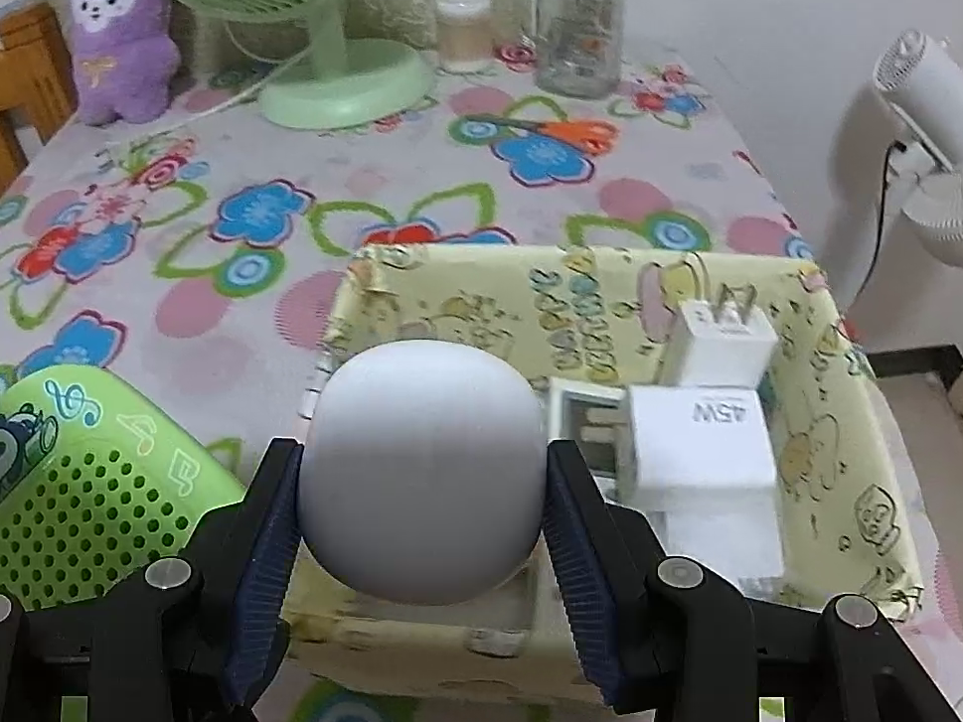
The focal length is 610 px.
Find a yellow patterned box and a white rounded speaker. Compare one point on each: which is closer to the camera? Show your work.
Yellow patterned box: pixel (587, 278), depth ≈ 23.4 cm
White rounded speaker: pixel (423, 467), depth ≈ 10.6 cm
Depths: 10.6 < 23.4
Closer: white rounded speaker
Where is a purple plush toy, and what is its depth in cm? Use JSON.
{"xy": [120, 30], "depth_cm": 52.0}
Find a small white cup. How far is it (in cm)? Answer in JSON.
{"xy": [463, 30], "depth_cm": 54.5}
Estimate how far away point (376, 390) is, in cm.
11.4
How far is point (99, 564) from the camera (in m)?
0.104
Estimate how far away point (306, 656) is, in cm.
14.2
